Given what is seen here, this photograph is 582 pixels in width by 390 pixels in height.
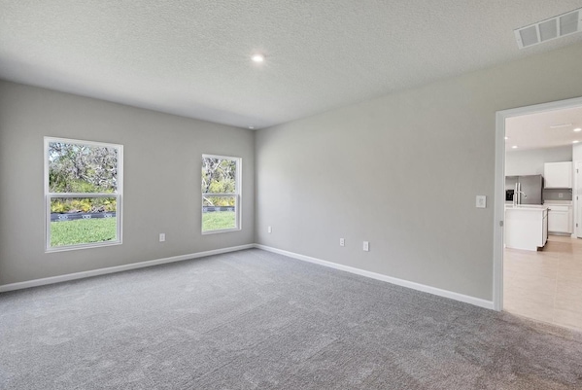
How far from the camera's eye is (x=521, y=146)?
783 cm

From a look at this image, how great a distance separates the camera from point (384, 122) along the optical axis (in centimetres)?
393

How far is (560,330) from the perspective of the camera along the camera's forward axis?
255cm

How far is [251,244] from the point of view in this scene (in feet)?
19.9

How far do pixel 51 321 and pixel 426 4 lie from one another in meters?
4.12

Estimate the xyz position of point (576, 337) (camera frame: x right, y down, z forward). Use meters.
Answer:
(2.42, 1.21, 2.41)

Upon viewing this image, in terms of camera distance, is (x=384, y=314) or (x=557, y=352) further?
(x=384, y=314)

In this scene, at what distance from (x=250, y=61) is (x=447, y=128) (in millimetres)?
2368

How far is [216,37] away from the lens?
2433mm

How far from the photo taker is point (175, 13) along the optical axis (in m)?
2.11

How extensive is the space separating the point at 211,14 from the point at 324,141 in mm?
2900

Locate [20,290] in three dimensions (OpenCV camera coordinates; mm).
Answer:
(-3297, 1162, 3531)

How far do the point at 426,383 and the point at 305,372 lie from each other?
0.78 meters

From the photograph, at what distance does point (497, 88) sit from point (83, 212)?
543 centimetres

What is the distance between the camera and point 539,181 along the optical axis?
26.7ft

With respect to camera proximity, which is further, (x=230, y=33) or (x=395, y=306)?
(x=395, y=306)

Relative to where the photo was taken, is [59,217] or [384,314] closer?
[384,314]

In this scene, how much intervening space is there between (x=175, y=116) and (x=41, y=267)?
2.88 metres

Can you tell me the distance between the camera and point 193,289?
3574mm

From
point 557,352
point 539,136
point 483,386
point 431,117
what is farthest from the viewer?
point 539,136

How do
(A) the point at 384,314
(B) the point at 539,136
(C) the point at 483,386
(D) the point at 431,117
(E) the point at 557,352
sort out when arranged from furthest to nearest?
(B) the point at 539,136
(D) the point at 431,117
(A) the point at 384,314
(E) the point at 557,352
(C) the point at 483,386

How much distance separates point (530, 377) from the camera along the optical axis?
191 cm

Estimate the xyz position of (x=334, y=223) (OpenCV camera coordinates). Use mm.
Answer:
(705, 452, 4590)
